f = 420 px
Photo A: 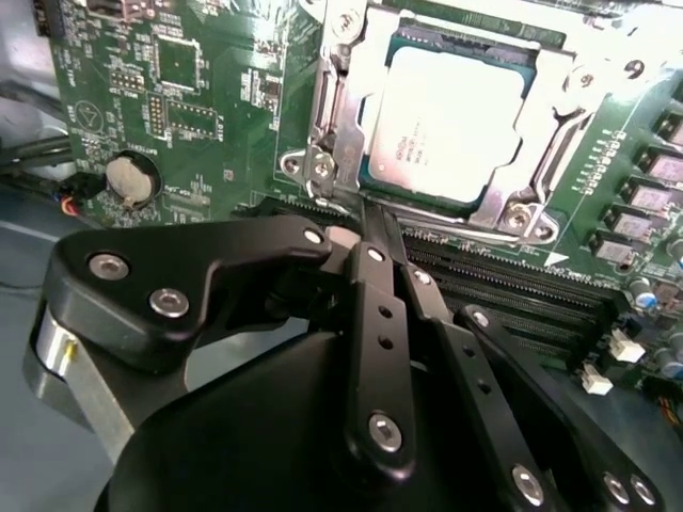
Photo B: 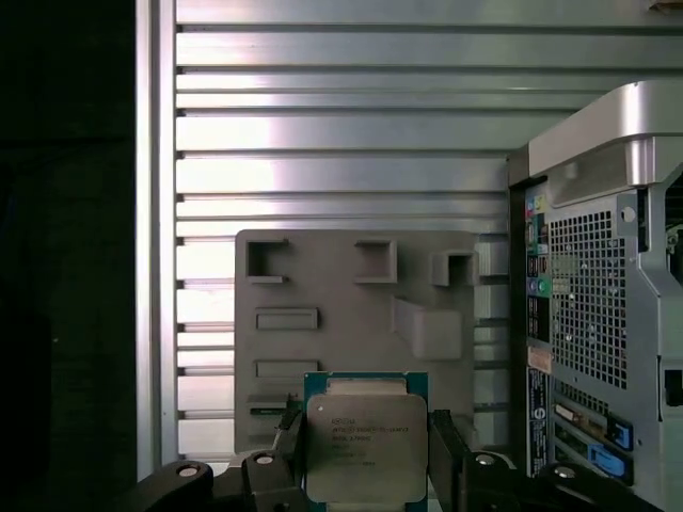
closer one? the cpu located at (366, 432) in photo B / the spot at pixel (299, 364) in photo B The cpu located at (366, 432) in photo B
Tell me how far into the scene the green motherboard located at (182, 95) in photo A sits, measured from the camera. ~15.3 cm
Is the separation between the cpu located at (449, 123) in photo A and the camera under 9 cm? No
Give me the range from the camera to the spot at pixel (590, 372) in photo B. ~28.6 cm
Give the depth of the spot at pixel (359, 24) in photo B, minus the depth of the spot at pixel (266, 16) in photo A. 26.2 cm
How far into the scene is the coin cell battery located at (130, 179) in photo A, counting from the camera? ~17.1 cm
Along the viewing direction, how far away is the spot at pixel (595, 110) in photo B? ~25.5 cm
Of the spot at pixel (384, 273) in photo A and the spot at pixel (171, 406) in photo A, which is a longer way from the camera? The spot at pixel (384, 273) in photo A
